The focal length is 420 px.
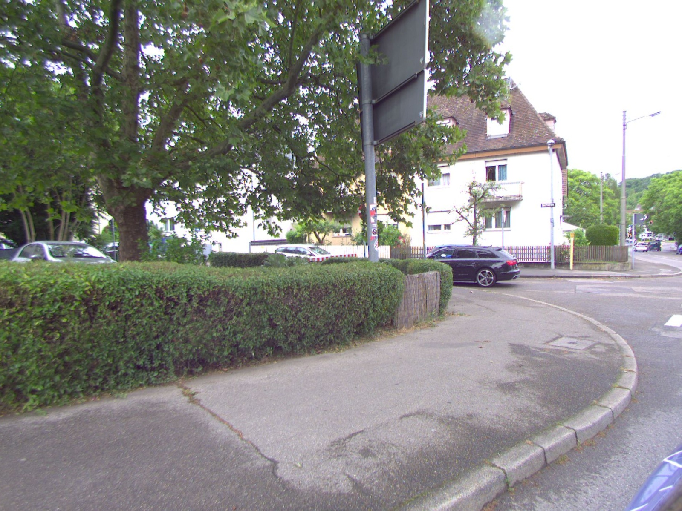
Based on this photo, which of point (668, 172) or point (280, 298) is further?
point (668, 172)

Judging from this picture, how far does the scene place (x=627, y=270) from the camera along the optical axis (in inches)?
791

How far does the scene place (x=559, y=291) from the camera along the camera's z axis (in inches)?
529

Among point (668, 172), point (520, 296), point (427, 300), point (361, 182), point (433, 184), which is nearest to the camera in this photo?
point (427, 300)

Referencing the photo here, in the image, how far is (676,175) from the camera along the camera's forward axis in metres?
70.9

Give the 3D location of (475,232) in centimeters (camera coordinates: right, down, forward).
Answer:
(775, -129, 2452)

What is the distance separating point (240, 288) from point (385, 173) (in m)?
7.40

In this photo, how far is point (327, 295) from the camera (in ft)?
17.4

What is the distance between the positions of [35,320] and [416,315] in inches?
212

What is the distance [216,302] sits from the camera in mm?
4292

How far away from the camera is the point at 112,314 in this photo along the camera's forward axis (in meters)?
3.57

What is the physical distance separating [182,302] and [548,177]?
25.3 m

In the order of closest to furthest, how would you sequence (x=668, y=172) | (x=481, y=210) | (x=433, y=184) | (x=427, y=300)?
1. (x=427, y=300)
2. (x=481, y=210)
3. (x=433, y=184)
4. (x=668, y=172)

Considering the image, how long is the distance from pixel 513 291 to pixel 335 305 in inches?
398

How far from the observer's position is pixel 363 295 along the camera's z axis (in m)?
5.62

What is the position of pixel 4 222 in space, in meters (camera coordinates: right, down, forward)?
(-16.65, -1.55, 20.80)

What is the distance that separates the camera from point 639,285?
49.4 ft

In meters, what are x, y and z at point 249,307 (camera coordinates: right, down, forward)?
(-0.99, 0.54, 4.62)

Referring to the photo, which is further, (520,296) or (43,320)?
(520,296)

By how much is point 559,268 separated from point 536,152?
7.78m

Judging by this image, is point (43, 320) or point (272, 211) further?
point (272, 211)

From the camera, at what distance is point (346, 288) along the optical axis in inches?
211

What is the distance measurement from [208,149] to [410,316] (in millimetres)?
5270
